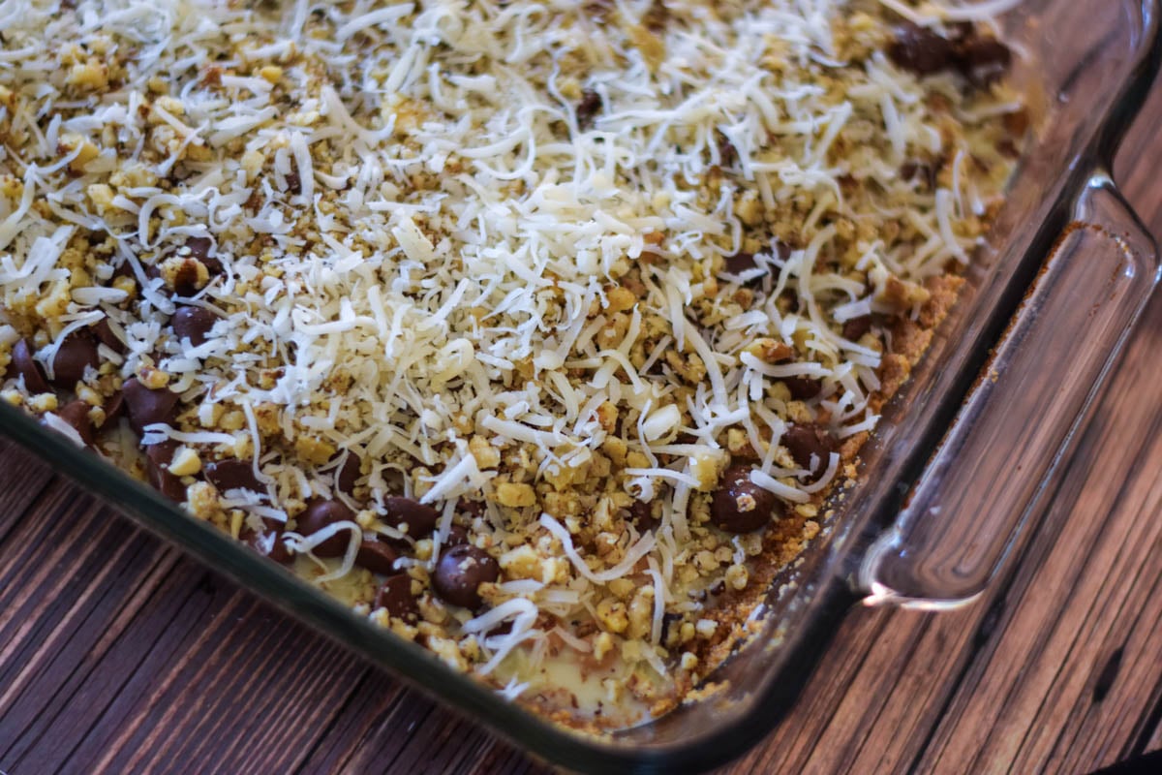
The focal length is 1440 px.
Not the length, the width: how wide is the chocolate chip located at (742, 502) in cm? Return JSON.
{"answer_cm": 1.0}

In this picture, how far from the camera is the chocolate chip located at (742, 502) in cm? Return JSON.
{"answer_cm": 23.0}

